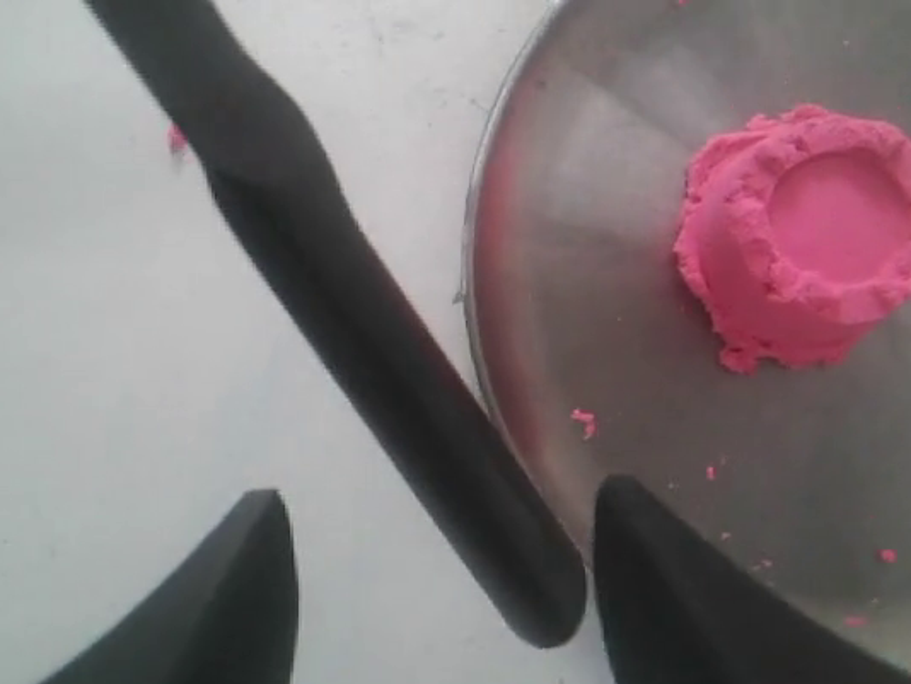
For the fingertips to be even with the dough seen at (814,229), the arm must advance 13.7cm.
For pointing at the dough seen at (814,229), the required shift in the wrist image is up.
Aligning the fingers with the plate seen at (604,205), as seen in the wrist camera, takes a vertical move of 2.7cm up.
Along where the gripper points, the separation between its tips and the plate seen at (604,205) is 16.6cm.
Measured left/right from the fingertips, the plate seen at (604,205) sits 5.8cm to the right.
The dough seen at (814,229) lies to the gripper's right.
